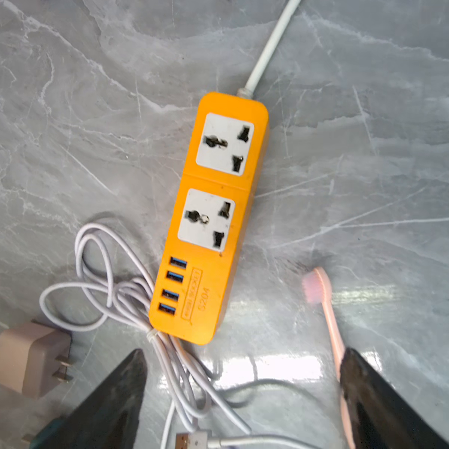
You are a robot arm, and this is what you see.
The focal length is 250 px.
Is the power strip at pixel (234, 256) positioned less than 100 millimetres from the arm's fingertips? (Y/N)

Y

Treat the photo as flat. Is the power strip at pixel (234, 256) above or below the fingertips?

above

